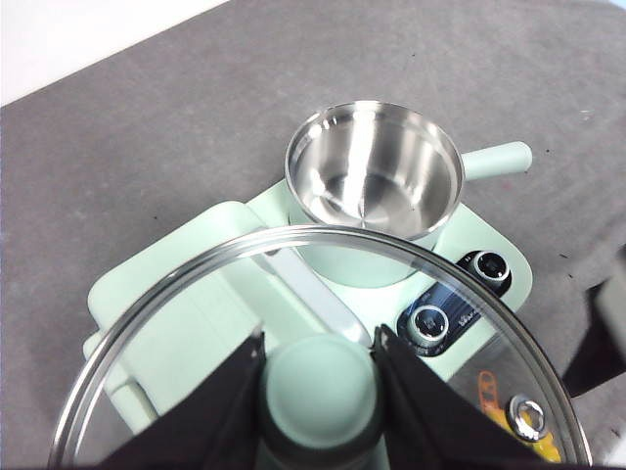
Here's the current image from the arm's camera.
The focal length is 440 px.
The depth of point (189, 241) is 15.8 inches.
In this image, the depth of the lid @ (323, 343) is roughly 4.2 inches.
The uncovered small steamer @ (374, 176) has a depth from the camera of 18.6 inches.
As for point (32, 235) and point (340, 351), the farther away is point (32, 235).
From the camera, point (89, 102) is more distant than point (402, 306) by 7.7 inches.
